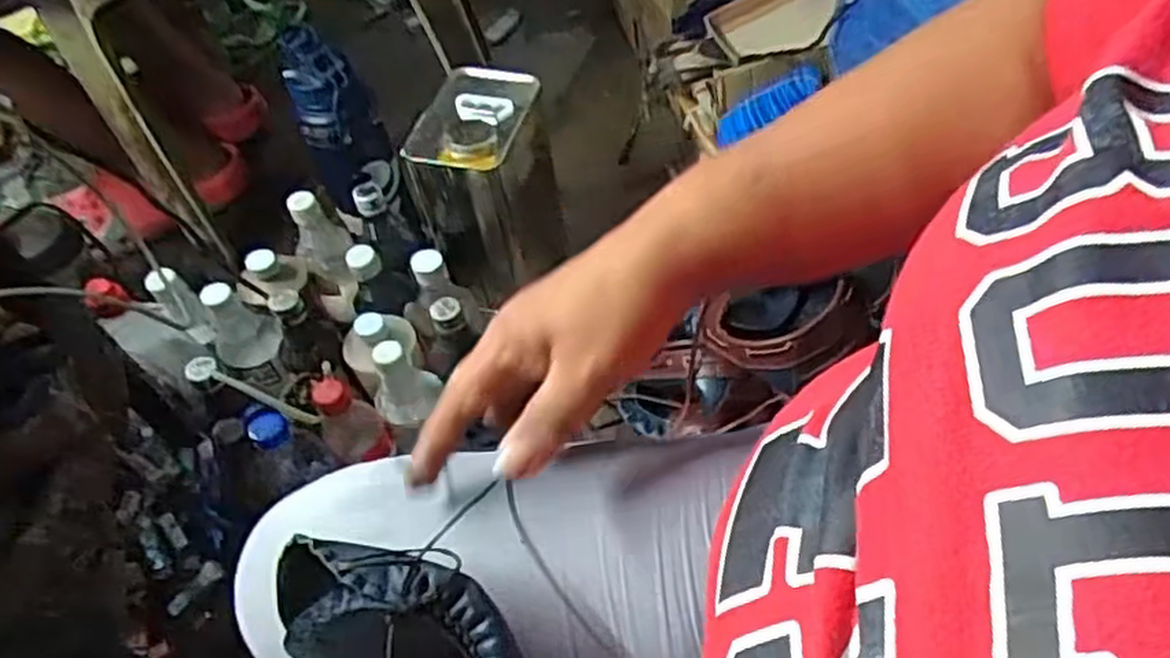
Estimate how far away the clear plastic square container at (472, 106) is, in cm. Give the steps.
Endpoints: (401, 156), (539, 81)
Physical size ≈ 17.1 cm
Size in pixels = √((539 − 401)² + (156 − 81)²) = 157 px
Focal length ≈ 810 px
Distance = focal length × physical size ÷ size in pixels = 810 × 17.1 ÷ 157 = 88.2 cm
